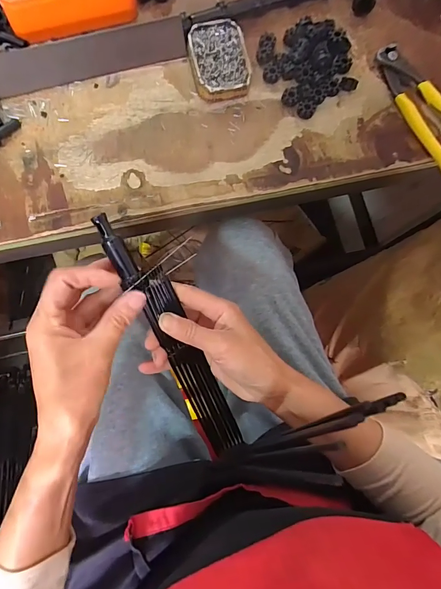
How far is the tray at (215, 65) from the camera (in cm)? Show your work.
Endpoints: (210, 21), (228, 99)
Real size ≈ 9.1 cm
Size in the image = sqrt((228 - 210)^2 + (99 - 21)^2) = 80 px
Focal length ≈ 360 px
Depth = focal length * real size / size in the image = 360 * 9.1 / 80 = 41.0 cm
